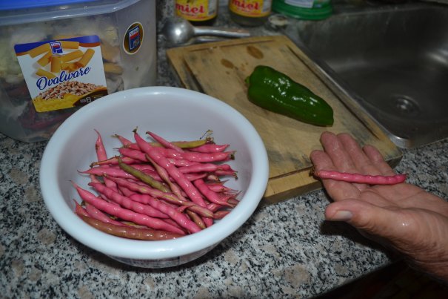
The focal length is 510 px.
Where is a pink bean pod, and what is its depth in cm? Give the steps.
Pixel: (126, 213)
Endpoints: (72, 183), (184, 234)
Size in the image = √((184 − 72)² + (234 − 183)²) = 123 px
True size ≈ 12.6 cm
Distance = focal length × true size ÷ size in the image = 510 × 12.6 ÷ 123 = 52.2 cm
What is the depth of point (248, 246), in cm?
55.7
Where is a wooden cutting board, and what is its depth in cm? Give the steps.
Pixel: (273, 127)
Endpoints: (169, 49), (393, 165)
Size in the image = √((393 − 169)² + (165 − 49)²) = 252 px
True size ≈ 35.9 cm
Distance = focal length × true size ÷ size in the image = 510 × 35.9 ÷ 252 = 72.7 cm
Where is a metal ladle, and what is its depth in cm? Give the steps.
Pixel: (190, 31)
Endpoints: (161, 30), (249, 33)
Size in the image = √((249 − 161)² + (33 − 30)²) = 88 px
True size ≈ 14.1 cm
Distance = focal length × true size ÷ size in the image = 510 × 14.1 ÷ 88 = 81.7 cm
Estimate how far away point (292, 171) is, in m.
0.61
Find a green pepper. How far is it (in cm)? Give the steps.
Pixel: (287, 97)
Endpoints: (247, 77), (333, 120)
Size in the image = √((333 − 247)² + (120 − 77)²) = 96 px
True size ≈ 13.1 cm
Distance = focal length × true size ÷ size in the image = 510 × 13.1 ÷ 96 = 69.6 cm
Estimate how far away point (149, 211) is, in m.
0.52
